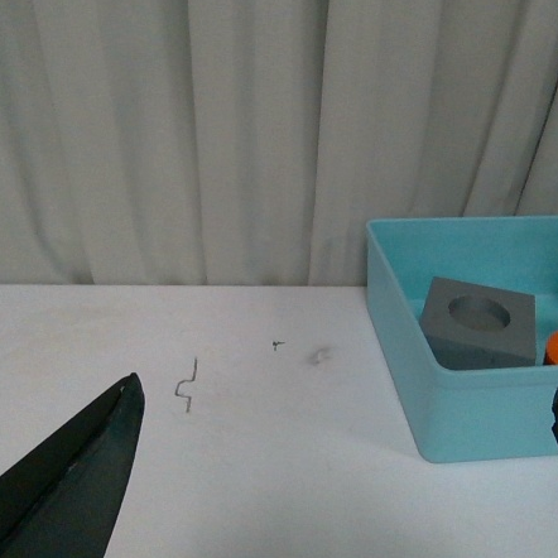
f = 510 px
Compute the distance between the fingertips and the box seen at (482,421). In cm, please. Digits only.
30.0
